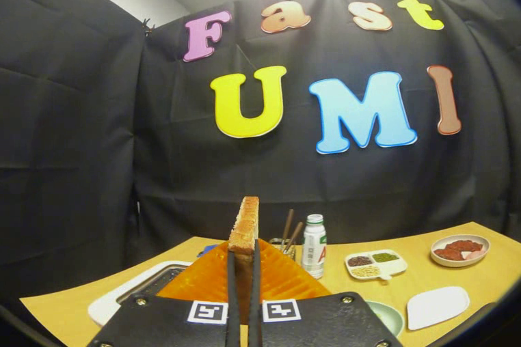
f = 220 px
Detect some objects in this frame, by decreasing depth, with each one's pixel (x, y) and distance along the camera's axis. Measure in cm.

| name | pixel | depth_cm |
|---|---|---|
| pink letter F | [202, 29] | 91.6 |
| yellow letter U | [230, 120] | 82.2 |
| blue letter M | [381, 102] | 62.7 |
| white bottle | [314, 255] | 43.0 |
| white divided tray | [388, 269] | 38.2 |

